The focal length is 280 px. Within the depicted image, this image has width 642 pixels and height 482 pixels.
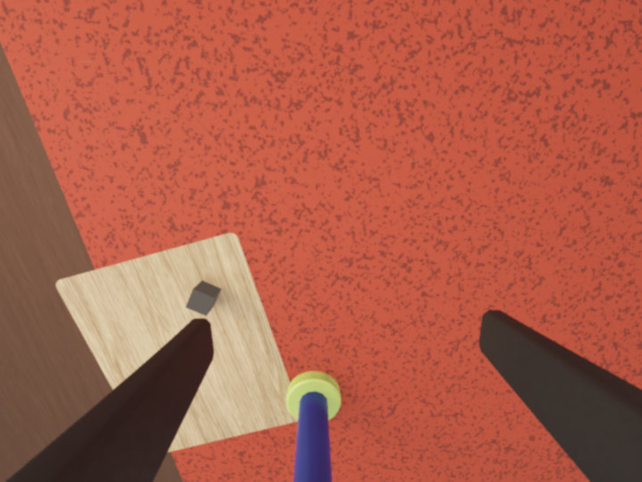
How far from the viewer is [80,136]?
367 millimetres

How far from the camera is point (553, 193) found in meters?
0.397

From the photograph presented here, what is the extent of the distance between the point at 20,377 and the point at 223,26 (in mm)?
2133

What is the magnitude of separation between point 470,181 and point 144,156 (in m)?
0.453

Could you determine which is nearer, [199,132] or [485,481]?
[199,132]

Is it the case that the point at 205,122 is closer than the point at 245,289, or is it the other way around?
the point at 205,122

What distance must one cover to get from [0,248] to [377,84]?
73.63 inches

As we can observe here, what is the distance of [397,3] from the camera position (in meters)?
0.336

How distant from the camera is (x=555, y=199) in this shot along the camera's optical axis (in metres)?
0.399

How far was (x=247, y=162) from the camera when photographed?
379mm

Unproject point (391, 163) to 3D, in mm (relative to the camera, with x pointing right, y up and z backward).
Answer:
(97, 107, -382)

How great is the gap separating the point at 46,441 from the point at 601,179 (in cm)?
262.3

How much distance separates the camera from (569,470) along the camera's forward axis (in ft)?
1.728

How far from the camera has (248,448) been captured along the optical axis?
1.641ft

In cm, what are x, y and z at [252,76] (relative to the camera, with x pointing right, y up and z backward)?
(-8.8, 21.0, -35.3)

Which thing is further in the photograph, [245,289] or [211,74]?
[245,289]

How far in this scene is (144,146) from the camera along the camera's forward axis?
0.371 metres
